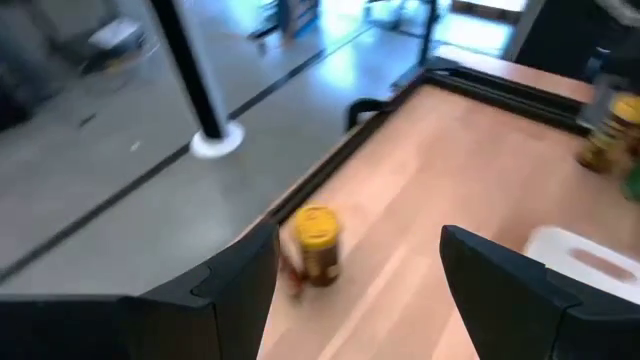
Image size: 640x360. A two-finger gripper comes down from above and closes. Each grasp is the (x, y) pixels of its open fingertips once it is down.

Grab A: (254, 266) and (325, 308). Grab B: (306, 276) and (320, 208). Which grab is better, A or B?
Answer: B

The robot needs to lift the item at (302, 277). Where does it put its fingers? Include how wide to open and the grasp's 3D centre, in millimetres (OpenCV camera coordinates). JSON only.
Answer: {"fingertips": [[282, 227], [351, 260]], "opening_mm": 85, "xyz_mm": [-8, 64, 343]}

